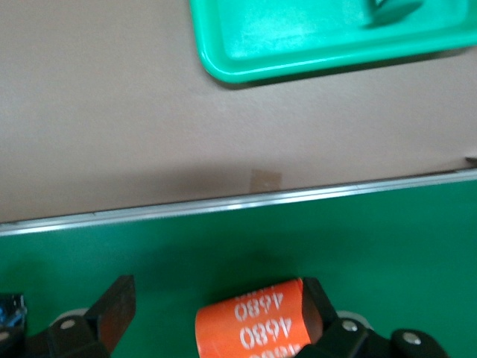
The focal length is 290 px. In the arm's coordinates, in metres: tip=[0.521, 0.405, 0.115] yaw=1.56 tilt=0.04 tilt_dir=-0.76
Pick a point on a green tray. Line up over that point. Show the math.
Green tray: pixel (250, 40)
Spot straight below the gripper: (227, 251)
Gap right in the picture ≈ 0.019 m
Gap up in the picture ≈ 0.167 m
Picture right, in the arm's axes = (cos(yaw), sin(yaw)) = (cos(1.56), sin(1.56)) = (0.011, 1.000)
Picture up, in the arm's axes = (-sin(yaw), cos(yaw)) = (-1.000, 0.011)
Move = gap right × picture right + gap up × picture up = 0.019 × (0.011, 1.000) + 0.167 × (-1.000, 0.011) = (-0.167, 0.021) m
Target = tip + move = (0.521, 0.405) + (-0.167, 0.021) = (0.354, 0.426) m
Length of the move = √((-0.167)² + 0.021²) = 0.168 m
Lined up before the move (within 0.02 m)? 0.168 ≥ 0.02, so no
